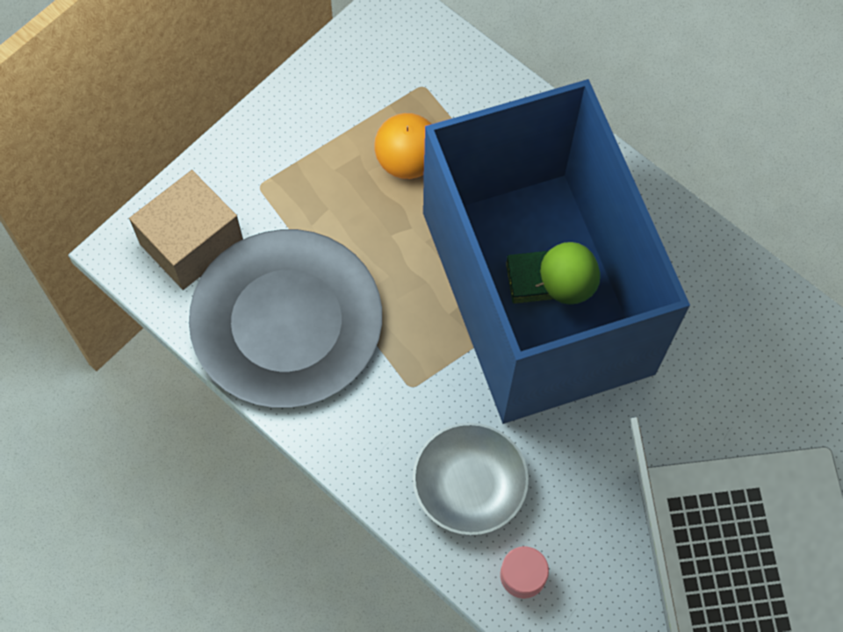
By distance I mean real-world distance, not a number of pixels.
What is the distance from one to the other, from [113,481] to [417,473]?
2.920ft

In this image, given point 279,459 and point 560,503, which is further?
point 279,459

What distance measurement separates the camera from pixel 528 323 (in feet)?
5.536

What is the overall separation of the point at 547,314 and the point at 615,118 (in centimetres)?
99.7

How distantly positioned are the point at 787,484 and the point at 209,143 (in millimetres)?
848

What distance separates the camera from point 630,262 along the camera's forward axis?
63.09 inches

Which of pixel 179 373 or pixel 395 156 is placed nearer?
pixel 395 156

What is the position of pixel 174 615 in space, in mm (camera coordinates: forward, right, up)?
(2223, -405, -491)

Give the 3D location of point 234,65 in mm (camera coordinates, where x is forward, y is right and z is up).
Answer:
(2046, -283, 378)

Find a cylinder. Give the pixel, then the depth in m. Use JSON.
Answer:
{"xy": [524, 572], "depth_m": 1.538}

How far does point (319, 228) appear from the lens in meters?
1.738

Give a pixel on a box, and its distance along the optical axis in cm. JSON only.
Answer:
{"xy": [186, 228], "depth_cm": 165.1}

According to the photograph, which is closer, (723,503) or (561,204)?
(723,503)

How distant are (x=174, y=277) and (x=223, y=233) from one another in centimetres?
8.6

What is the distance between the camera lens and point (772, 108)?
2604mm

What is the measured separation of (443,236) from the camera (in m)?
1.651

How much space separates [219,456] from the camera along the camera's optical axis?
2.327 meters

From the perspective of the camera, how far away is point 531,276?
1684mm

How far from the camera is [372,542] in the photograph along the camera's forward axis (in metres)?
2.273
